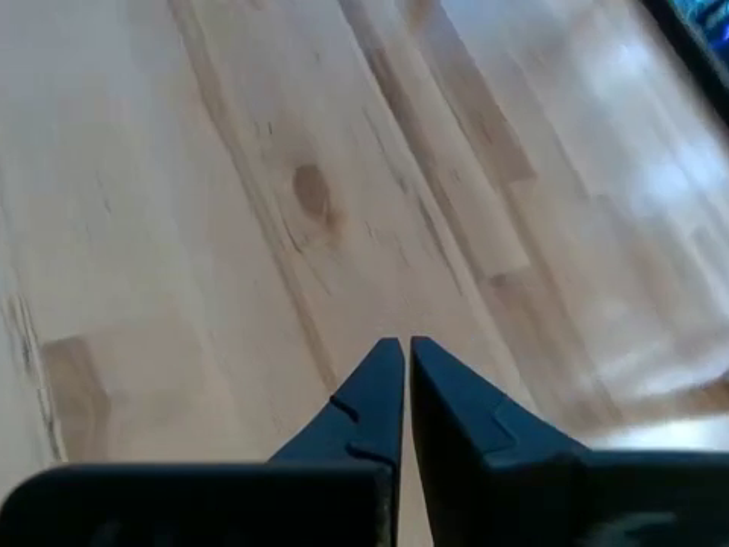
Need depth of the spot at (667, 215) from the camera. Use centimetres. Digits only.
36
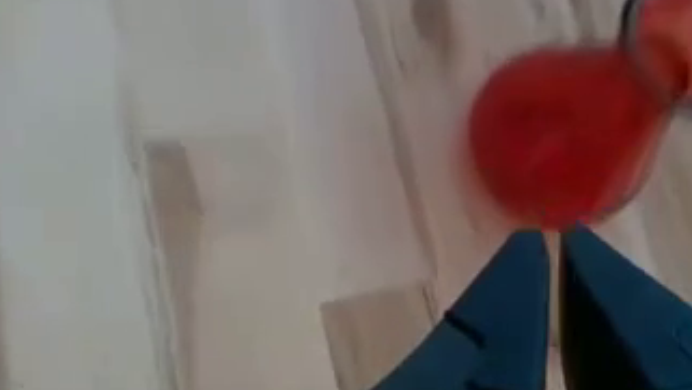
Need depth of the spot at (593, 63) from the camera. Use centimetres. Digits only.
21
